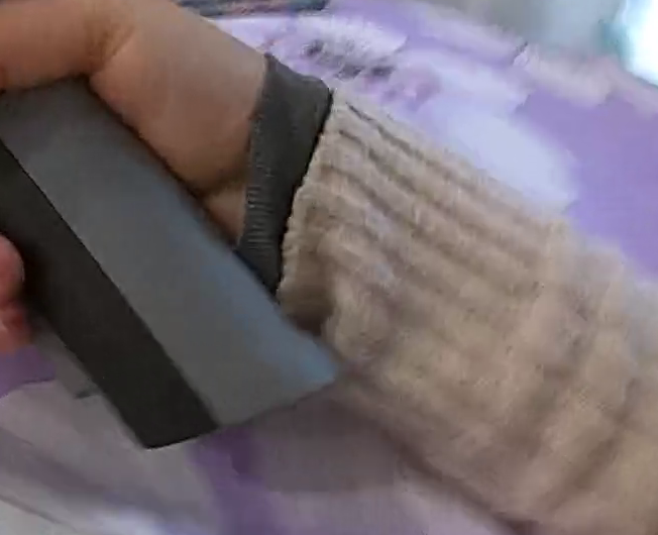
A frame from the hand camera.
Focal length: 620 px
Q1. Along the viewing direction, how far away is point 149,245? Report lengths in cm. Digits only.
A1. 10.9

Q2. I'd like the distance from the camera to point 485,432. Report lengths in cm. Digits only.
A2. 12.8

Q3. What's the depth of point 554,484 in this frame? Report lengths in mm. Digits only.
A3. 128

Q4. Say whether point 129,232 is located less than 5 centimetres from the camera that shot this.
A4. No

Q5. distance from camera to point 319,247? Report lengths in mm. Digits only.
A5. 122

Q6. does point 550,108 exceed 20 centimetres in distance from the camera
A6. Yes

